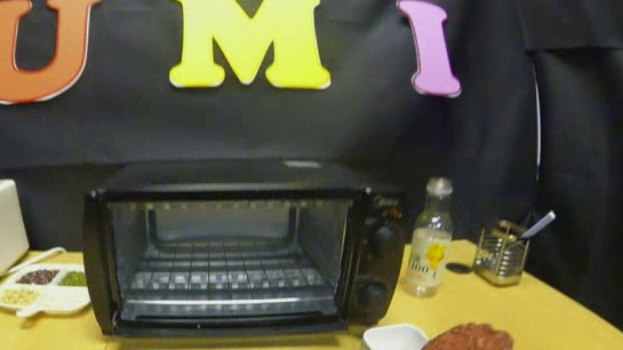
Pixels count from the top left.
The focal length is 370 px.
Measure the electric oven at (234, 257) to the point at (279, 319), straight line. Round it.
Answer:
approx. 6 inches
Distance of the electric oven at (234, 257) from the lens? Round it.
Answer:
approx. 20 inches
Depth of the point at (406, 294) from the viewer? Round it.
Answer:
approx. 20 inches
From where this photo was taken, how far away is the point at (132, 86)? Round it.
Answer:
approx. 25 inches
